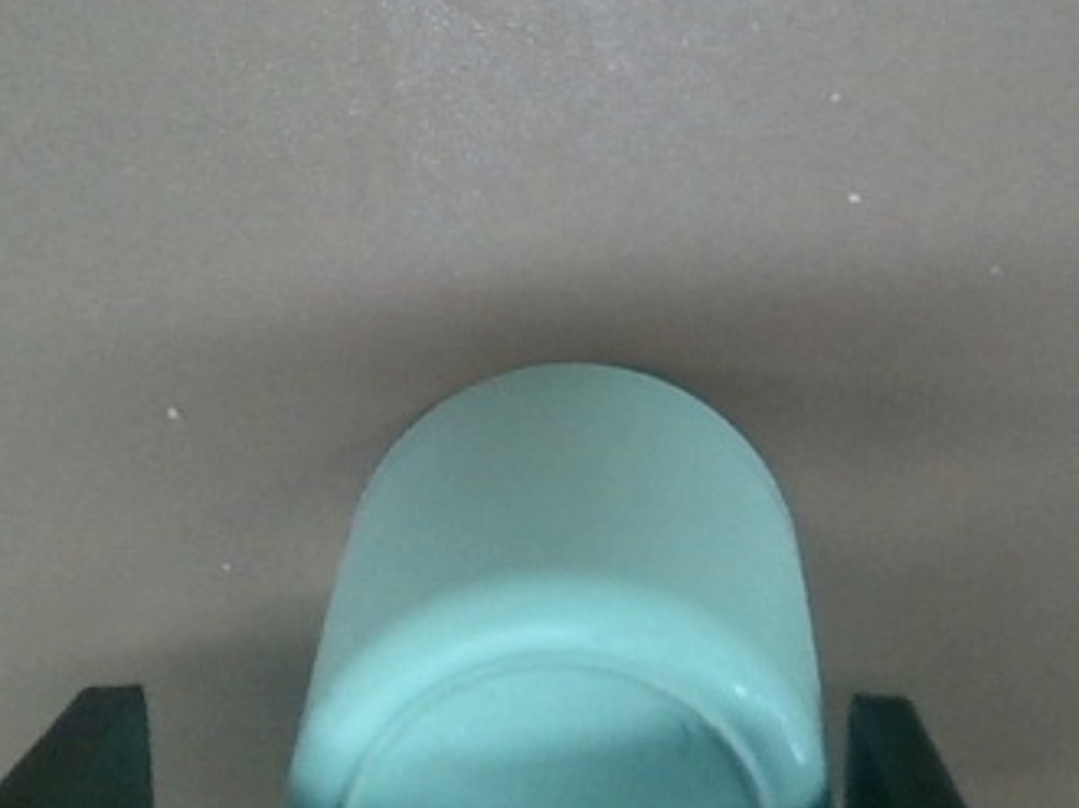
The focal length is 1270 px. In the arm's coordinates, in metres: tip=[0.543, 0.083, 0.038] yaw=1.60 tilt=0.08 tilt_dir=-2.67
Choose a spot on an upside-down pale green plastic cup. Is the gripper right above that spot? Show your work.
Upside-down pale green plastic cup: at (557, 747)
Where the gripper would land: (510, 734)
Offset right in the picture ~ 0.008 m
Offset up in the picture ~ 0.017 m
Picture right, in the arm's axes = (cos(yaw), sin(yaw)) = (cos(1.60), sin(1.60)) = (-0.029, 1.000)
Picture up, in the arm's axes = (-sin(yaw), cos(yaw)) = (-1.000, -0.029)
Move = offset right * picture right + offset up * picture up = 0.008 * (-0.029, 1.000) + 0.017 * (-1.000, -0.029) = (-0.017, 0.008) m
Goal = tip + move = (0.543, 0.083) + (-0.017, 0.008) = (0.526, 0.091) m
Length of the move = sqrt((-0.017)**2 + 0.008**2) = 0.019 m
Lined up (within 0.02 m)? 0.019 < 0.02, so yes
